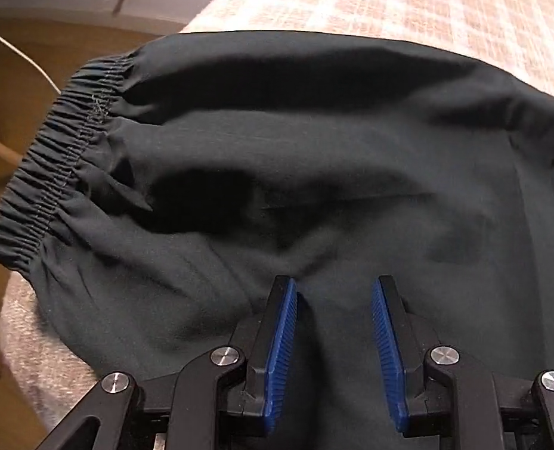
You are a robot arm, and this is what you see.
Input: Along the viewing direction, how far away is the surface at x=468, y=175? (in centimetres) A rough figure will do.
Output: Approximately 14 centimetres
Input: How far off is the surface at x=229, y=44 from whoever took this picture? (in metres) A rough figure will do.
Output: Approximately 0.13 metres
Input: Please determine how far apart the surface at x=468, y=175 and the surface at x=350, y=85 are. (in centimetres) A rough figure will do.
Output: Approximately 6 centimetres
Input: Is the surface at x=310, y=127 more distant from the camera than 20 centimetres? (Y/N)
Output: N
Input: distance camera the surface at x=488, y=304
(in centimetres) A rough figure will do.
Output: Approximately 11 centimetres
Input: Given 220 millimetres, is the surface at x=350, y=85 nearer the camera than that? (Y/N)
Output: Y
